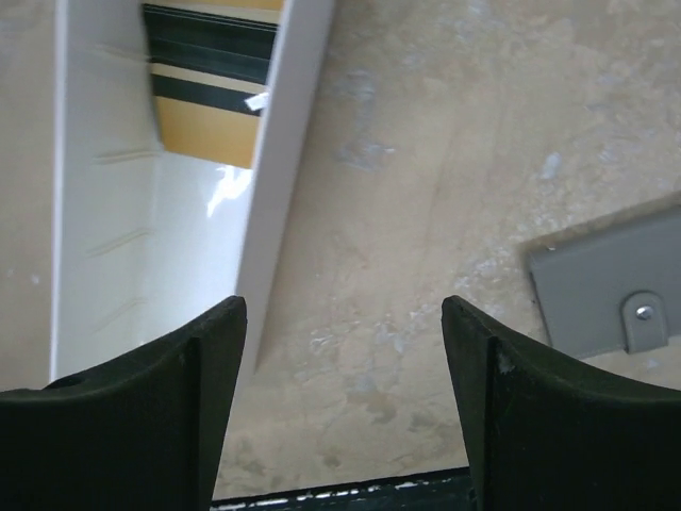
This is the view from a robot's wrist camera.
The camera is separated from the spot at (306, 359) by 31 centimeters.
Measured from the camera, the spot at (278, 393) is 32 centimeters away.
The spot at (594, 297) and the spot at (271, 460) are 27 centimeters apart.
